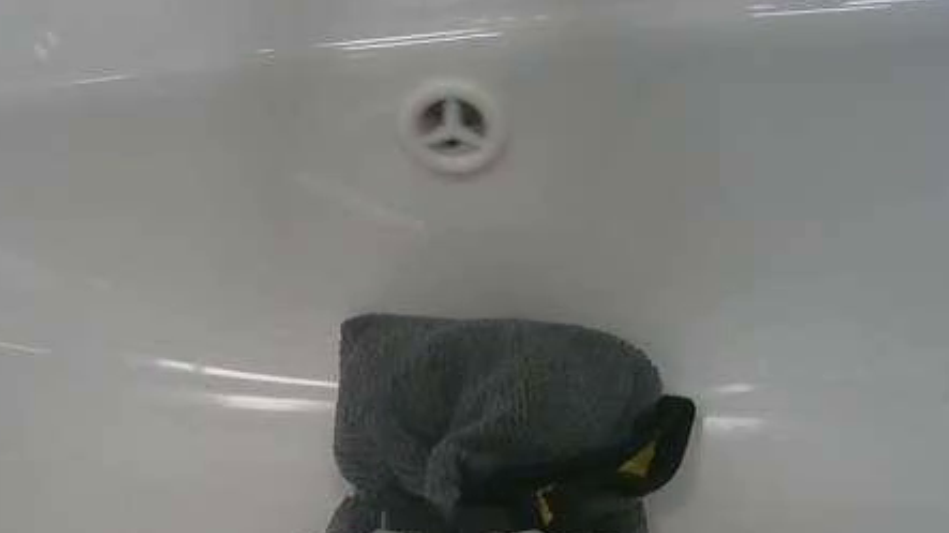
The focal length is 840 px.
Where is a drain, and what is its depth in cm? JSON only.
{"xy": [450, 129], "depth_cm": 21.2}
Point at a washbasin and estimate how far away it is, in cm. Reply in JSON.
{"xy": [65, 210], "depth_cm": 25.6}
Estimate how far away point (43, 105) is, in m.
0.238
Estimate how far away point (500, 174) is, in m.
0.217
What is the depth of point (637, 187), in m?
0.212
